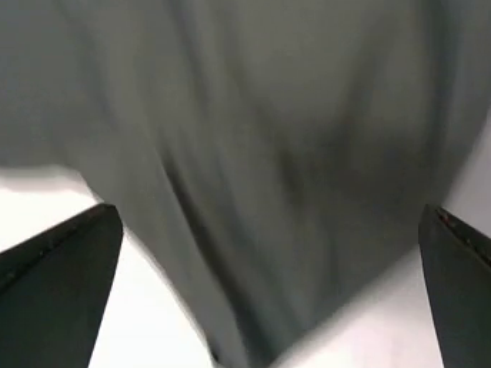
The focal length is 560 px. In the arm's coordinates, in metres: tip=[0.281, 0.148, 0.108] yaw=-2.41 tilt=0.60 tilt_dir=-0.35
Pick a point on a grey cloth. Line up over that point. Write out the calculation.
Grey cloth: at (259, 17)
Spot straight below the gripper: (347, 119)
Gap right in the image: about -0.038 m
Gap up in the image: about 0.040 m
Image right, in the arm's axes = (cos(yaw), sin(yaw)) = (cos(-2.41), sin(-2.41)) = (-0.744, -0.668)
Image up, in the arm's axes = (-sin(yaw), cos(yaw)) = (0.668, -0.744)
Move = gap right * image right + gap up * image up = -0.038 * (-0.744, -0.668) + 0.040 * (0.668, -0.744) = (0.055, -0.004) m
Target = tip + move = (0.281, 0.148) + (0.055, -0.004) = (0.336, 0.144) m
Distance to move = sqrt(0.055^2 + (-0.004)^2) = 0.055 m
Lined up before moving (within 0.02 m)? 0.055 >= 0.02, so no
